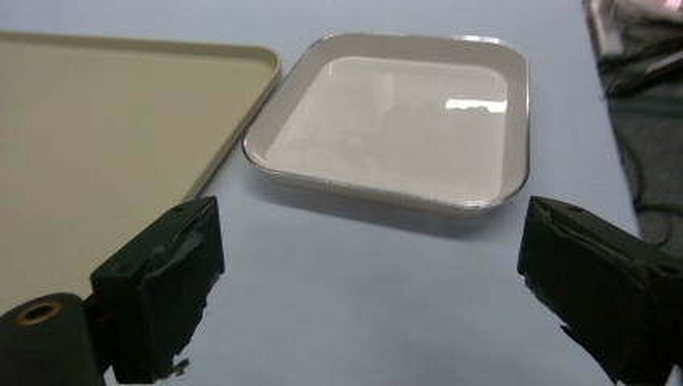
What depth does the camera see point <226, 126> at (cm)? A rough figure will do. 24 cm
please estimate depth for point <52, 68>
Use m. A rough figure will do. 0.32 m
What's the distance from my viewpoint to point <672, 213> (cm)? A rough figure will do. 87 cm
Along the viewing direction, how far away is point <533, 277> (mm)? 87 mm
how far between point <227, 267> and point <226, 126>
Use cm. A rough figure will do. 11 cm
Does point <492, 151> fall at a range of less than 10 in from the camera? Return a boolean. true
